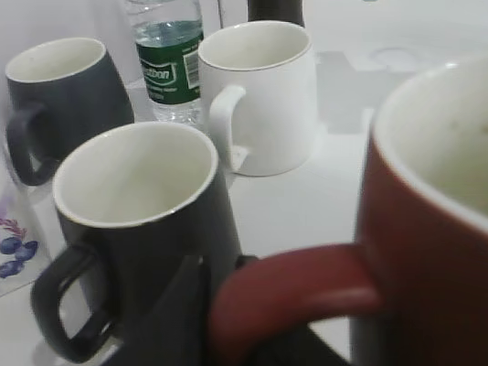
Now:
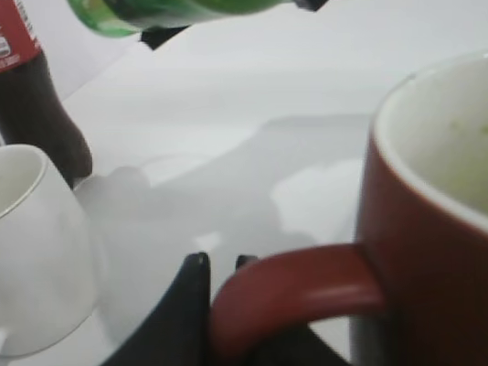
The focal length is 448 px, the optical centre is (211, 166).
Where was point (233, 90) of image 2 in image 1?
[446, 32]
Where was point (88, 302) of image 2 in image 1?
[301, 155]
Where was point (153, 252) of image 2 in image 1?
[355, 139]
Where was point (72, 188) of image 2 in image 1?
hidden
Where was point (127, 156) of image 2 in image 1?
[334, 65]
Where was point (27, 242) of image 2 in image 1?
[286, 90]
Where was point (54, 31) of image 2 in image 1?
out of view
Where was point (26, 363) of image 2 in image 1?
[250, 181]
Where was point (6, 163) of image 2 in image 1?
[268, 34]
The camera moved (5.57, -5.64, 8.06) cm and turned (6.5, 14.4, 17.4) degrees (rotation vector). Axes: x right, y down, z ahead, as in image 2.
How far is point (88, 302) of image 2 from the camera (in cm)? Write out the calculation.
Match in image 1: (301, 155)
Lens distortion: small
Without the rotation = (301, 155) rotated by (-6.5, -14.4, -17.4) degrees = (189, 196)
Parallax in y = 196 - 302 = -106 px
Pixels from centre = 196 - 166 = 30 px
Depth = (focal length * move down - pixels from centre * move ahead) / parallax = (448 * (-5.64) - 30 * 8.06) / (-106) = (-2526.72 - 241.8) / (-106) = -2768.52 / (-106) = 26.1 cm
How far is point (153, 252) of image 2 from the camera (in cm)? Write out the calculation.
Match in image 1: (355, 139)
Lens distortion: small
Without the rotation = (355, 139) rotated by (-6.5, -14.4, -17.4) degrees = (233, 166)
Parallax in y = 166 - 252 = -86 px
Pixels from centre = 166 - 166 = 0 px
Depth = (focal length * move down - pixels from centre * move ahead) / parallax = (448 * (-5.64) - 0 * 8.06) / (-86) = (-2526.72 - 0) / (-86) = -2526.72 / (-86) = 29.4 cm
